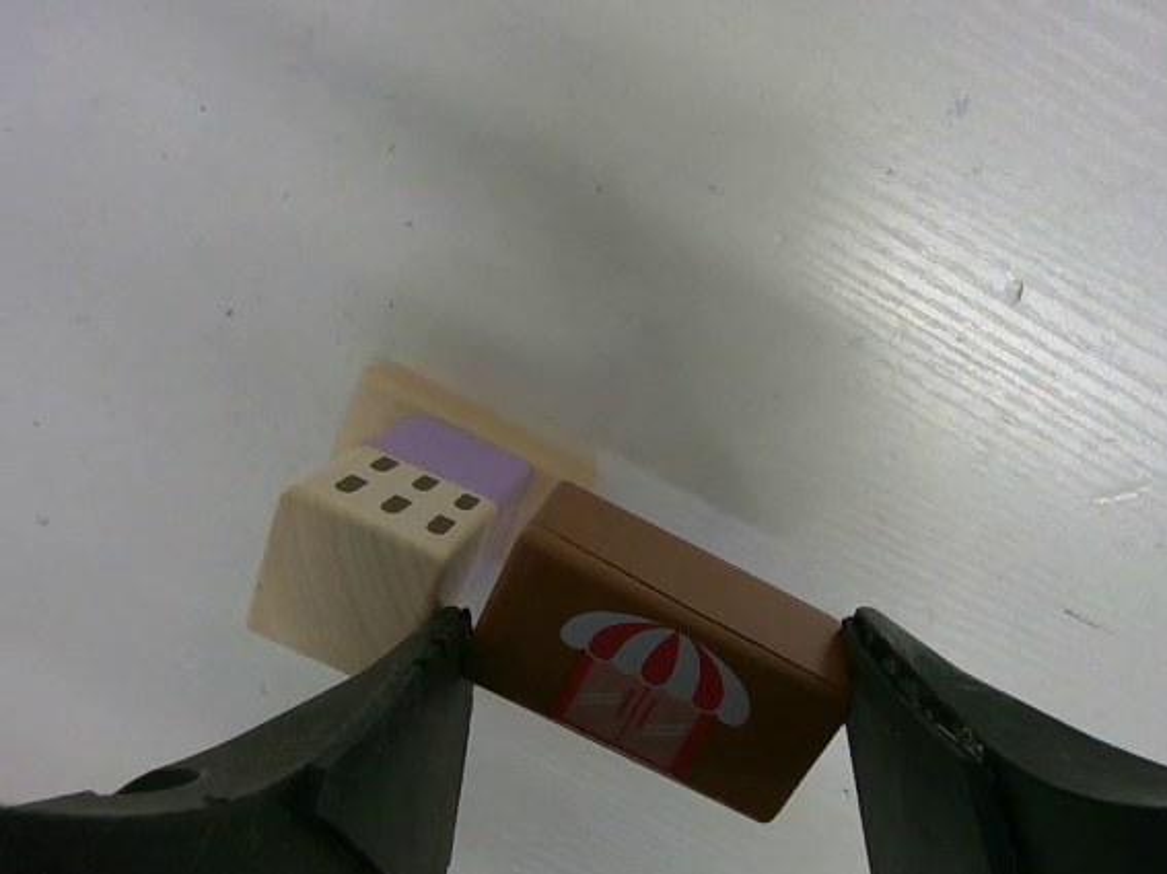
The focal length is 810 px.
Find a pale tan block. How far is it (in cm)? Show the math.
Location: (359, 566)
Endpoints: (318, 659), (408, 464)
Span in pixels = √((408 - 318)² + (659 - 464)²) = 215 px
Physical span ≈ 3.9 cm
Depth = focal length × physical span / span in pixels = 810 × 3.9 / 215 = 14.7 cm
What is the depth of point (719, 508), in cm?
20.0
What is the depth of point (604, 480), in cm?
20.1
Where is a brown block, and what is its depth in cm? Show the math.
Location: (620, 632)
Endpoints: (503, 573), (830, 736)
Span in pixels = √((830 - 503)² + (736 - 573)²) = 365 px
Physical span ≈ 5.9 cm
Depth = focal length × physical span / span in pixels = 810 × 5.9 / 365 = 13.1 cm
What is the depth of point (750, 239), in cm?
18.1
